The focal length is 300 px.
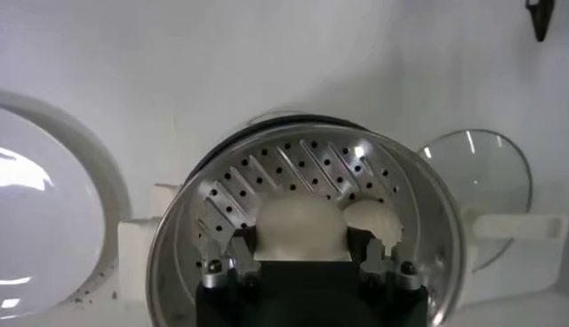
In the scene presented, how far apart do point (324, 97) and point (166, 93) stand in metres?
0.228

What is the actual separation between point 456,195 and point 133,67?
560 millimetres

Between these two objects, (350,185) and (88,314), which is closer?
(350,185)

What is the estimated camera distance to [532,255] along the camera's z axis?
1.938 feet

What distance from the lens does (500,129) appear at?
506 mm

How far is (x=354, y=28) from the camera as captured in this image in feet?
1.409

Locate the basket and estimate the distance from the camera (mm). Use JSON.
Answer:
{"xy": [232, 179], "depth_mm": 304}

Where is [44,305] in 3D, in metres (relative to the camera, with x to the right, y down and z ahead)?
(-0.371, 0.210, 0.445)

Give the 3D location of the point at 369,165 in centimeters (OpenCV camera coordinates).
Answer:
(8.8, -0.1, 31.8)

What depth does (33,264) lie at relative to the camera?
43.8cm

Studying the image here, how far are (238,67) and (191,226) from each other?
23.2cm

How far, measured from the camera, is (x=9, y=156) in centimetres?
39.6

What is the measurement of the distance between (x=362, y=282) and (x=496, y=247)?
56.8 centimetres

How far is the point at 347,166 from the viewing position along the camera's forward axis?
1.035 ft

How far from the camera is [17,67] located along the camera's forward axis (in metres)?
0.378

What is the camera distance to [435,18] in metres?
0.443

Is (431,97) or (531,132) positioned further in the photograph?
(531,132)
